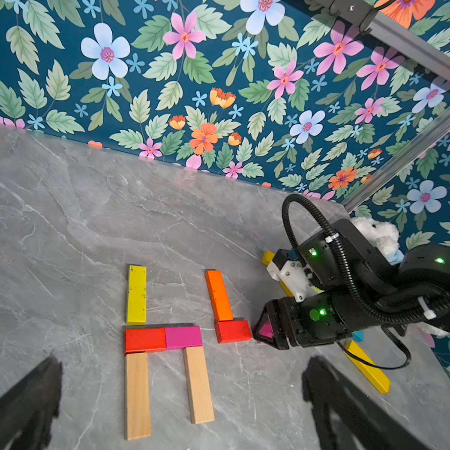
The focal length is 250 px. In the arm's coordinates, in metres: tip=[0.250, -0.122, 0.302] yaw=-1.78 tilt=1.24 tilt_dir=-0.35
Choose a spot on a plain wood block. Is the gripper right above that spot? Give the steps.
Plain wood block: pixel (194, 357)
Where the gripper would land: (98, 439)
Gap right in the picture ≈ 0.117 m
Gap up in the picture ≈ 0.093 m
Picture right, in the arm's axes = (cos(yaw), sin(yaw)) = (cos(-1.78), sin(-1.78)) = (-0.208, -0.978)
Picture up, in the arm's axes = (-sin(yaw), cos(yaw)) = (0.978, -0.208)
Move = gap right * picture right + gap up * picture up = 0.117 * (-0.208, -0.978) + 0.093 * (0.978, -0.208) = (0.067, -0.134) m
New position = tip + move = (0.250, -0.122) + (0.067, -0.134) = (0.317, -0.256) m
Distance to move = sqrt(0.067^2 + (-0.134)^2) = 0.150 m
Lined up (within 0.02 m)? 0.150 >= 0.02, so no
